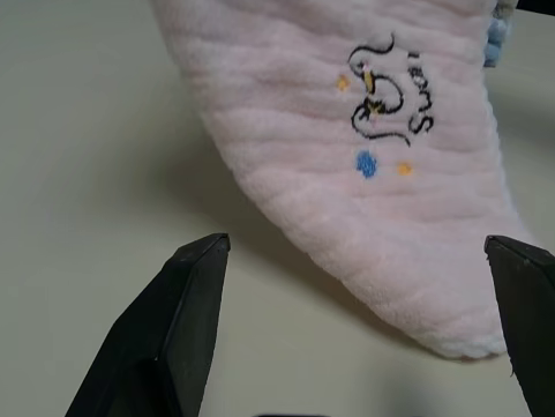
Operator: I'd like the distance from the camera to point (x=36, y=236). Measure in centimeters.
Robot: 21.8
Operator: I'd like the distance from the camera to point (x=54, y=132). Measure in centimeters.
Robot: 29.8
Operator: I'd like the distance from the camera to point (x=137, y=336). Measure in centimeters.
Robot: 8.0
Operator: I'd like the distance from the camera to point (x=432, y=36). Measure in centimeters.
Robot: 20.2
